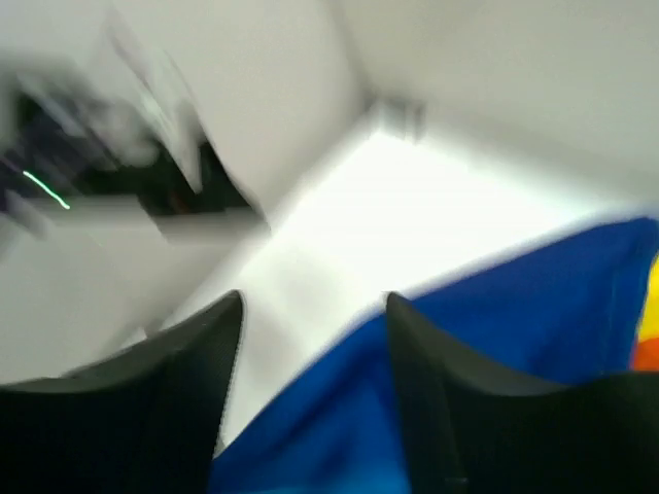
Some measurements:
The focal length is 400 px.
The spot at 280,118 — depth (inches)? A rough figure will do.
~32 in
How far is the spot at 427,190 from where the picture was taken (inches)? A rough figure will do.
~26 in
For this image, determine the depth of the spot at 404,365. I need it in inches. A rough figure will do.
~5 in
